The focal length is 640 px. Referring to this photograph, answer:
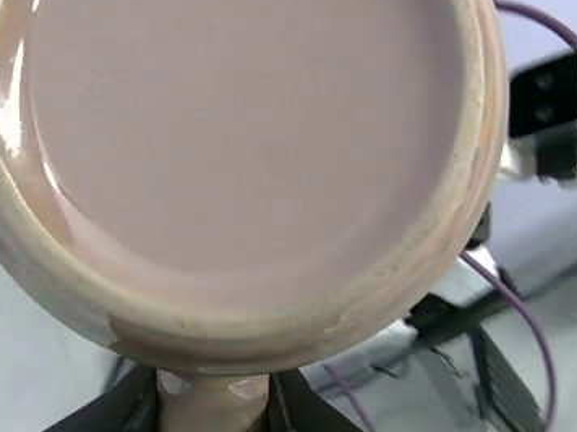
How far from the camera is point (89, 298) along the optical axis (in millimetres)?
82

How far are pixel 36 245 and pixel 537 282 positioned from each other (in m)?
0.926

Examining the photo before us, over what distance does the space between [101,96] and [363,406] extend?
3.427ft

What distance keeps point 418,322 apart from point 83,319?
1.999ft

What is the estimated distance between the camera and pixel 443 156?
9.1 cm

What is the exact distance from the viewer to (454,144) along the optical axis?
91 millimetres

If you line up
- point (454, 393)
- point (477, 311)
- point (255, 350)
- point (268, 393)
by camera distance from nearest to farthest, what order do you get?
point (255, 350)
point (268, 393)
point (477, 311)
point (454, 393)

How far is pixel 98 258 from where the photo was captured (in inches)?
3.28

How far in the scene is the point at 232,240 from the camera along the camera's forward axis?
87 millimetres

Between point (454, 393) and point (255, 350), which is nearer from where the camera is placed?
point (255, 350)

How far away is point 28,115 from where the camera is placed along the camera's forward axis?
8.6 centimetres

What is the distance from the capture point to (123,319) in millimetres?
83

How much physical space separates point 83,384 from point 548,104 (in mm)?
543

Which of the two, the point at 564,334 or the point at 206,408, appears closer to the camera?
the point at 206,408

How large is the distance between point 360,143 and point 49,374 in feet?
2.045

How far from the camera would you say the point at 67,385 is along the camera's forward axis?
643 mm

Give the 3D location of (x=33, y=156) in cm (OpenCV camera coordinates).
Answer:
(-3.5, -0.8, 8.5)

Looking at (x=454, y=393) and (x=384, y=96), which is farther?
(x=454, y=393)

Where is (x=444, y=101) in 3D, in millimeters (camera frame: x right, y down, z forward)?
(22, -16, 92)

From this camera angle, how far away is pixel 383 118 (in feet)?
0.301

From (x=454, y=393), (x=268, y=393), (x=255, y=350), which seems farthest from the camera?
(x=454, y=393)

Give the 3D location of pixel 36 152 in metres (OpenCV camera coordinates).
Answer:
(-0.034, -0.009, 0.086)

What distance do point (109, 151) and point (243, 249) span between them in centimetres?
2.3
